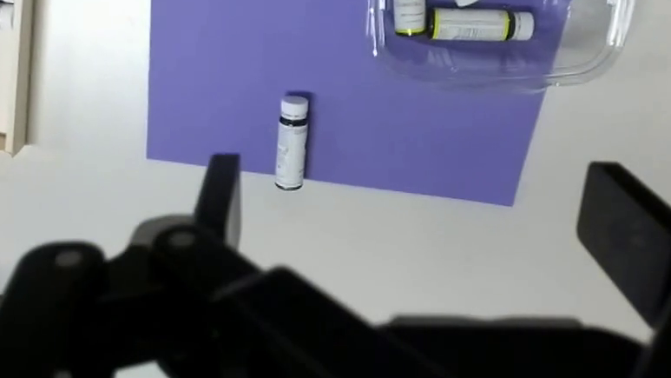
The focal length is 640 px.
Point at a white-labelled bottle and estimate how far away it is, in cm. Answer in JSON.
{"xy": [292, 146], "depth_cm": 53.2}
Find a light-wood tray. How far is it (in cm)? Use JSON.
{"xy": [24, 54], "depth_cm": 51.7}
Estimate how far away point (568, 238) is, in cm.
58.3
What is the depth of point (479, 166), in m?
0.556
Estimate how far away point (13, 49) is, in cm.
50.3
